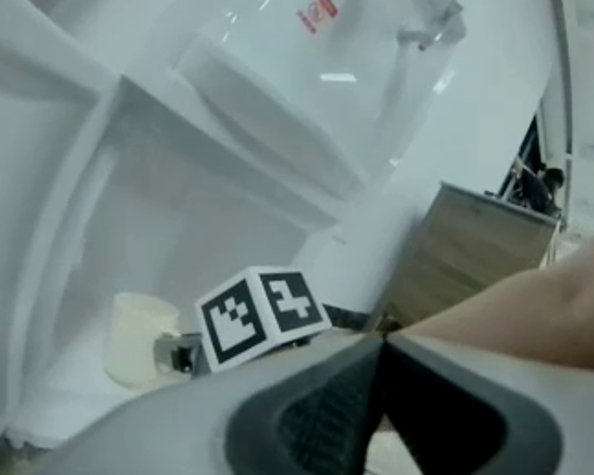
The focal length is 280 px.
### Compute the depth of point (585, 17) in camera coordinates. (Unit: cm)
Looks like 97.7 cm.

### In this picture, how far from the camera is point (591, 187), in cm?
Roughly 256.4 cm from the viewpoint.

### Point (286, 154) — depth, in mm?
Estimated at 219 mm.

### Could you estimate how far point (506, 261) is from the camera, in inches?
Looks like 27.2 in.

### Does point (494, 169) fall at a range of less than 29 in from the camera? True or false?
False.

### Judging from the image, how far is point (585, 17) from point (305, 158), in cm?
Around 285.1 cm.

